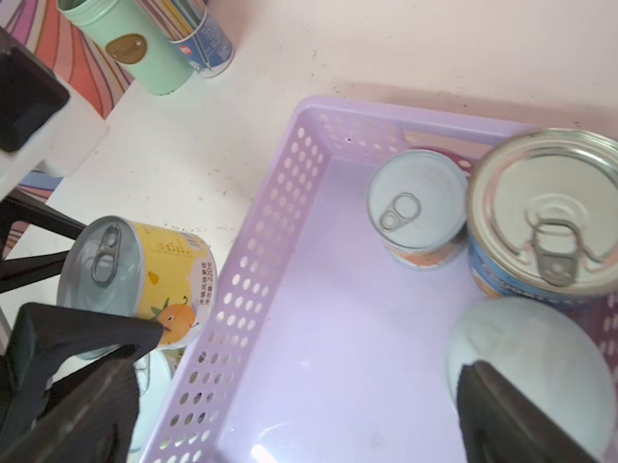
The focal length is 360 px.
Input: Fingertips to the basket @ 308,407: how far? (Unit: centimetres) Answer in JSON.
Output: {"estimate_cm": 23.7}
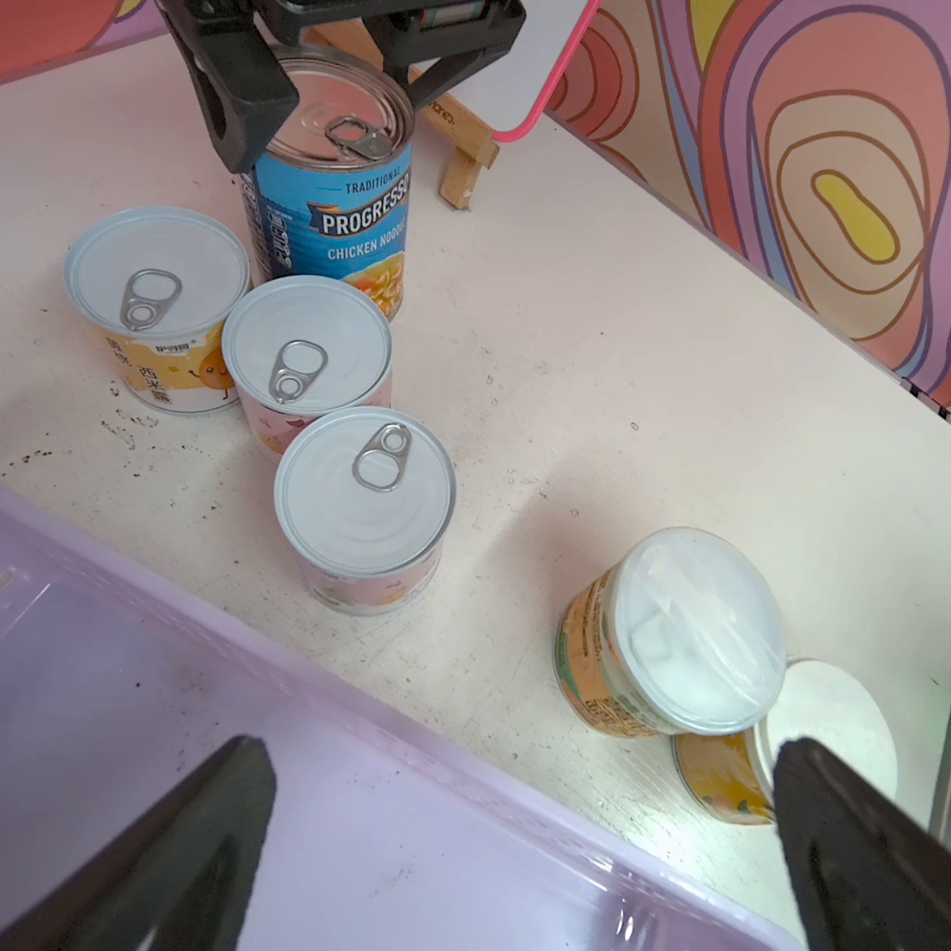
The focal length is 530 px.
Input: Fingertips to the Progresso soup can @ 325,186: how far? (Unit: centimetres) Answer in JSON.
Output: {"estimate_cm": 23.9}
